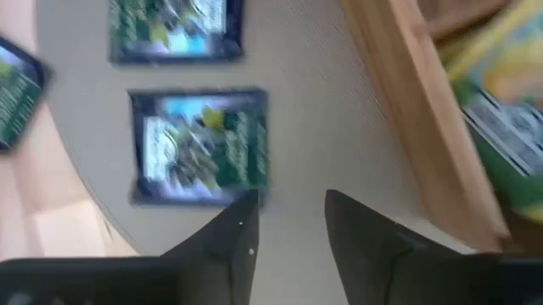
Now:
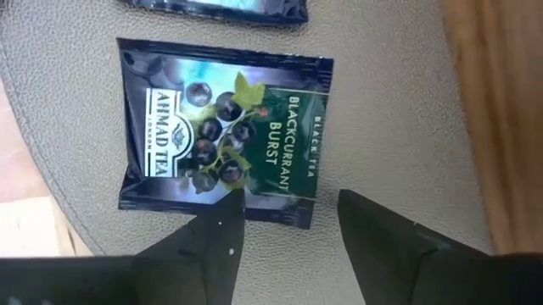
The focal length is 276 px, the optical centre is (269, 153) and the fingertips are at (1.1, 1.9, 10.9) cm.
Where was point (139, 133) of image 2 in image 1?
[140, 150]
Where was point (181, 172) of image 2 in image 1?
[171, 175]
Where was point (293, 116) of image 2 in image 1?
[244, 129]
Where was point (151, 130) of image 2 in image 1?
[149, 147]
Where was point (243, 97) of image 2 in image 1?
[209, 119]
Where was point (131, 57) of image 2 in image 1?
[135, 99]
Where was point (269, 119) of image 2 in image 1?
[227, 133]
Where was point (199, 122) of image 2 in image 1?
[181, 139]
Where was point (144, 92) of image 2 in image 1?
[144, 122]
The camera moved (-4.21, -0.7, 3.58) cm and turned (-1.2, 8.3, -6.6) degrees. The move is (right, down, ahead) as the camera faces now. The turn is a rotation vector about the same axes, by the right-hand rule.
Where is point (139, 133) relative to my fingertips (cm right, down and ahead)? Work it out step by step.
Match in image 1: (140, 150)
Lens distortion: small
Without the rotation = (140, 150) rotated by (1.2, -8.3, 6.6) degrees = (89, 125)
Disparity in x = 89 - 139 = -50 px
Pixels from centre = 89 - 269 = -180 px
Depth = (focal length × move right - pixels from centre × move ahead) / disparity = (276 × (-4.21) - (-180) × 3.58) / (-50) = (-1161.96 - (-644.4)) / (-50) = -517.56 / (-50) = 10.4 cm
Right of the camera = (x - centre x) × depth / focal length = (139 - 269) × 10.4 / 276 = -4.9 cm
Down from the camera = (y - centre y) × depth / focal length = (133 - 153) × 10.4 / 276 = -0.8 cm
Offset = (right, down, depth) - fingertips = (-4.9, -0.8, 10.4) - (1.1, 1.9, 10.9) = (-6.0, -2.7, -0.5) cm
Between the fingers? no
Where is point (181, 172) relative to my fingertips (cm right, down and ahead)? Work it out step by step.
Match in image 1: (171, 175)
Lens distortion: small
Without the rotation = (171, 175) rotated by (1.2, -8.3, 6.6) degrees = (122, 156)
Disparity in x = 122 - 181 = -59 px
Pixels from centre = 122 - 269 = -147 px
Depth = (focal length × move right - pixels from centre × move ahead) / disparity = (276 × (-4.21) - (-147) × 3.58) / (-59) = (-1161.96 - (-526.26)) / (-59) = -635.7 / (-59) = 10.8 cm
Right of the camera = (x - centre x) × depth / focal length = (181 - 269) × 10.8 / 276 = -3.4 cm
Down from the camera = (y - centre y) × depth / focal length = (172 - 153) × 10.8 / 276 = 0.7 cm
Offset = (right, down, depth) - fingertips = (-3.4, 0.7, 10.8) - (1.1, 1.9, 10.9) = (-4.5, -1.2, -0.1) cm
Between the fingers? maybe
